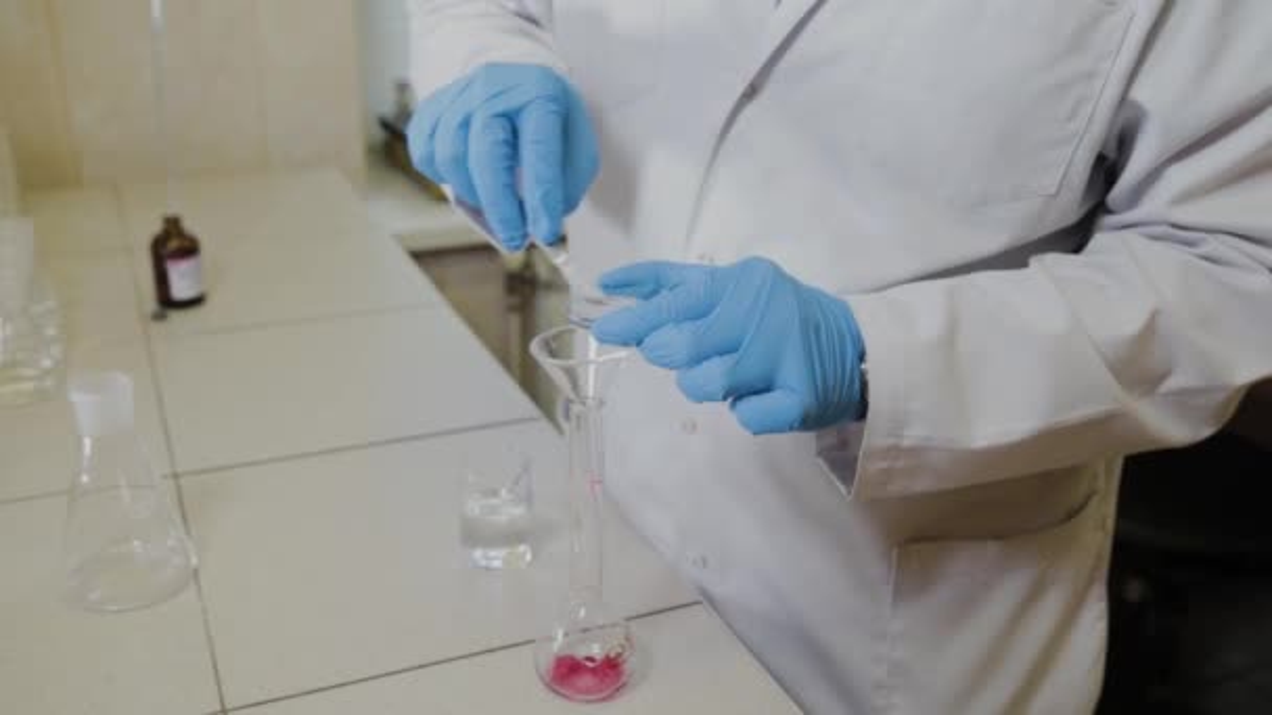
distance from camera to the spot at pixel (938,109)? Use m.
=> It's about 1.090 metres away.
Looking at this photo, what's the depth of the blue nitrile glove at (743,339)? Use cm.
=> The blue nitrile glove at (743,339) sits about 99.5 centimetres away.
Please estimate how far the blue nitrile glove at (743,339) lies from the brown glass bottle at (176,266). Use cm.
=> Looks like 74.6 centimetres.
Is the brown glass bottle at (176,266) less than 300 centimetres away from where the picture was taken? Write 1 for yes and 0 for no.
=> 1
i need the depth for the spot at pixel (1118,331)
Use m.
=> I'd say 1.023 metres.
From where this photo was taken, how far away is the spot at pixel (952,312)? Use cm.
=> Close to 102.3 centimetres.
